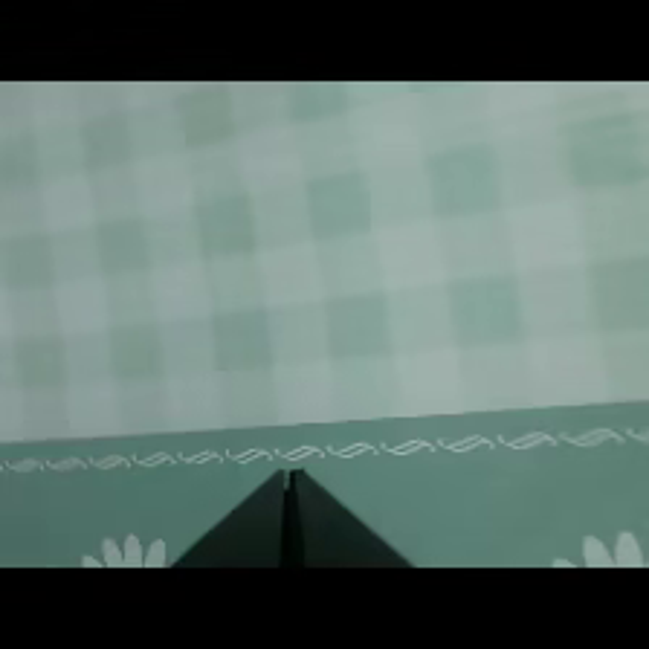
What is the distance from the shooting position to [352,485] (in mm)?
463

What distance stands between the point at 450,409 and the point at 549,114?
7.89 inches

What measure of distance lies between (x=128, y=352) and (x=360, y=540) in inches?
16.00

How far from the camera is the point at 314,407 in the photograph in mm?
477

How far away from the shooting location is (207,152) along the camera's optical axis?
496 millimetres

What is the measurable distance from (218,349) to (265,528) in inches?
14.05

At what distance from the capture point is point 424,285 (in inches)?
17.87

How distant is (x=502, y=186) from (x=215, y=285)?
0.700ft

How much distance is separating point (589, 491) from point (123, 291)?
0.362m

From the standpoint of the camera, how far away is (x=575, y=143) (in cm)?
42.2

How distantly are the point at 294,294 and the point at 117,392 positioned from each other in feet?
0.537

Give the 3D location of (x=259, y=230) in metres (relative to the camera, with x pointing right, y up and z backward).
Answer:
(-0.017, 0.096, -0.488)

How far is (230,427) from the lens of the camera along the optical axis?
0.498m

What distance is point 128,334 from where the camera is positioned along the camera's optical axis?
1.716 feet

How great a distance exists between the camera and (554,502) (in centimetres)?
41.7

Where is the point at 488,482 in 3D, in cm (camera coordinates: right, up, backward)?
(13.5, -8.0, -43.4)

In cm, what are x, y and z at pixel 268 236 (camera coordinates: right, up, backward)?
(-1.0, 9.2, -48.7)

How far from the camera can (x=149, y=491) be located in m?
0.508
